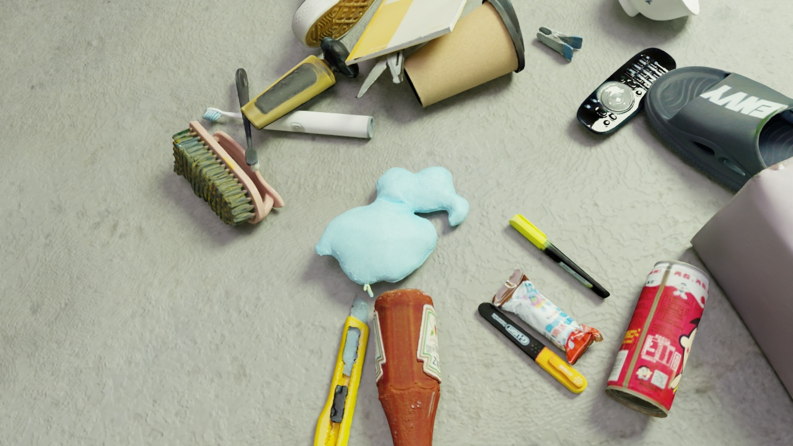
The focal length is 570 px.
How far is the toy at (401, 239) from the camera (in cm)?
60.0
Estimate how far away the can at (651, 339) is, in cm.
51.2
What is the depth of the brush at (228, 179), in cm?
65.5
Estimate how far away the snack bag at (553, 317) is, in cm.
54.7
